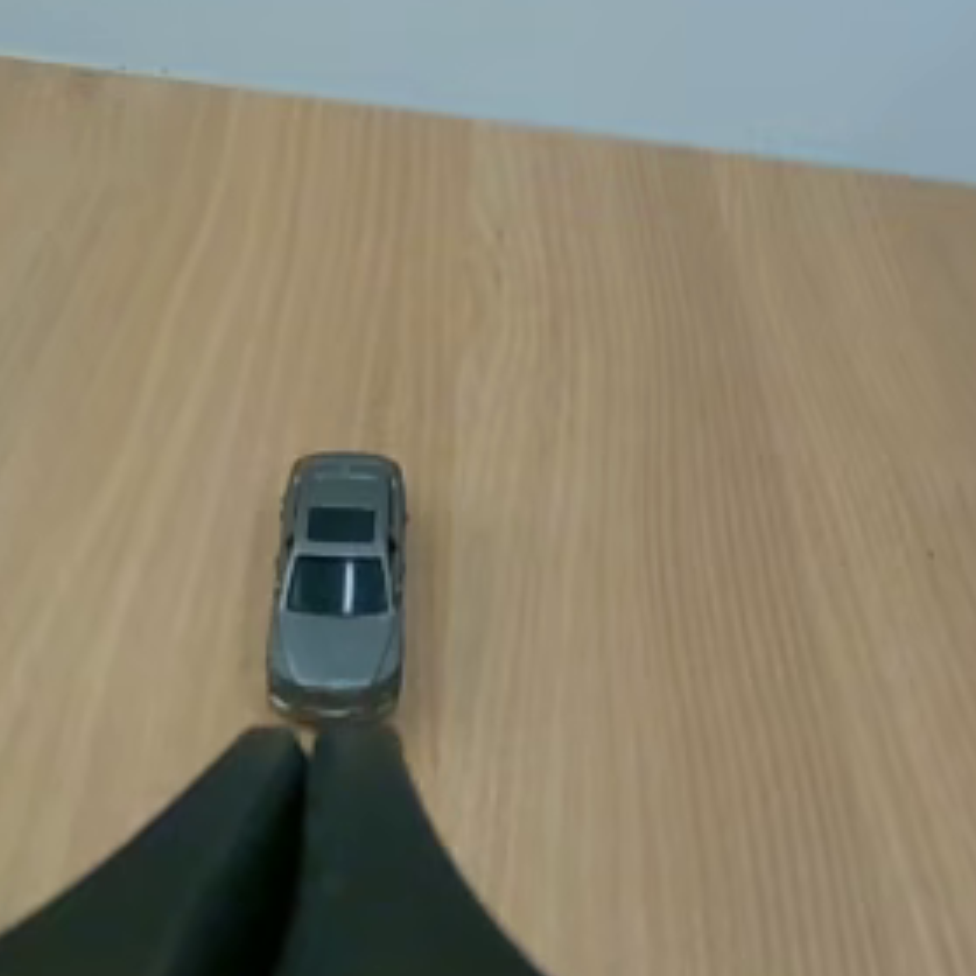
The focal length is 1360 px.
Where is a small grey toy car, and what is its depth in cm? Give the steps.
Location: (341, 557)
Opposite edges: (278, 585), (404, 585)
Size in the image = 404 - 278 = 126 px
Physical size ≈ 2.5 cm
Depth = focal length × physical size / size in the image = 1360 × 2.5 / 126 = 27.0 cm
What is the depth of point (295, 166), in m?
0.414
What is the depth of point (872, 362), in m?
0.382
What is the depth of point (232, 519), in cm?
29.9
